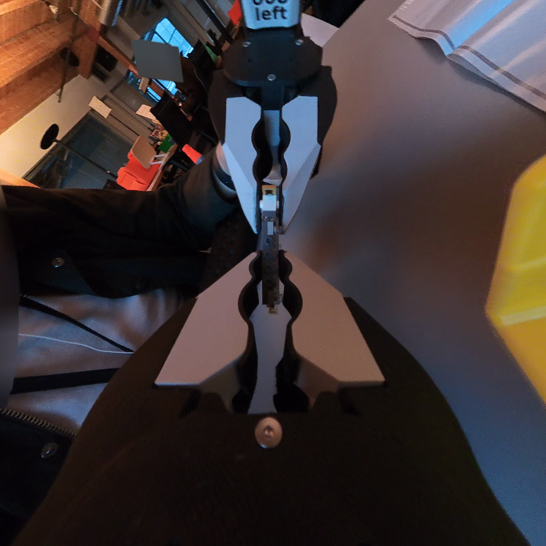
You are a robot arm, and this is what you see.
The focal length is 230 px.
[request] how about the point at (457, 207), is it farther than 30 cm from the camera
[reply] Nope
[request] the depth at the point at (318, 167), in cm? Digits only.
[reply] 26.9
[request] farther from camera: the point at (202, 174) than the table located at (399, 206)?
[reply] Yep
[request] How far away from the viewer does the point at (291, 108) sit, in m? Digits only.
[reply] 0.159
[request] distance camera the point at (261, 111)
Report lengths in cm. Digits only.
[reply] 15.9
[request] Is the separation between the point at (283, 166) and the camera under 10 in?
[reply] Yep
